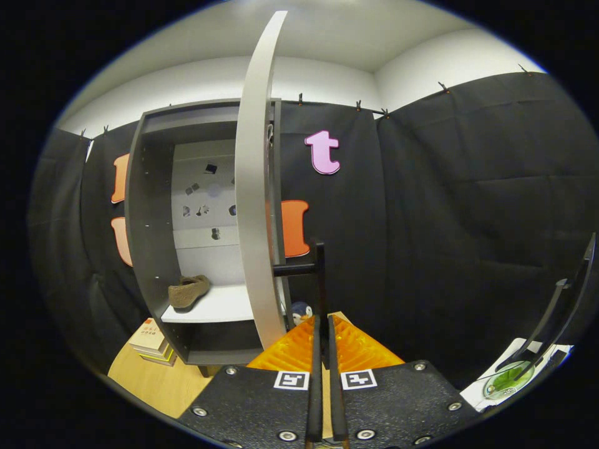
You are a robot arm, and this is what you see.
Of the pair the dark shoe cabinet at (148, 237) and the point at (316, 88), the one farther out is the point at (316, 88).
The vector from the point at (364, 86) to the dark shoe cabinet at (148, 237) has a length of 181.1 cm.
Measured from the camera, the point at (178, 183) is 64.4 cm away.
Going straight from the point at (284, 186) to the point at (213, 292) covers 70.0 cm.
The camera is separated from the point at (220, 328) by 62.0 cm.
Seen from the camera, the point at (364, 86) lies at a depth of 125.1 cm.
